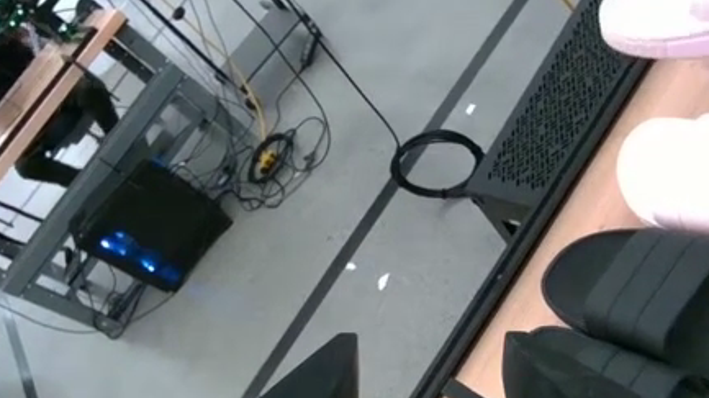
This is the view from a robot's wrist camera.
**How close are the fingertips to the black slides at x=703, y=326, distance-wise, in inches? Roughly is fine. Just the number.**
12

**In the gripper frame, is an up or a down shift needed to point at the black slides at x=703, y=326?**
down

